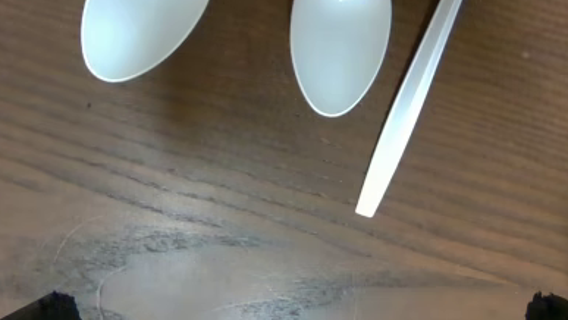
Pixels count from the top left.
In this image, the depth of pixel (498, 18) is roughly 18.9 cm.
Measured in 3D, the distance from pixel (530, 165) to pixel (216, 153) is 13.4 cm.
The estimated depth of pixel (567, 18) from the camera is 19.1 cm.
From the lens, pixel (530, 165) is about 20.2 cm away.
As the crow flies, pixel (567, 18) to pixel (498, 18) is 3.0 cm.
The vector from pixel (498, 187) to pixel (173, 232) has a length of 13.8 cm.
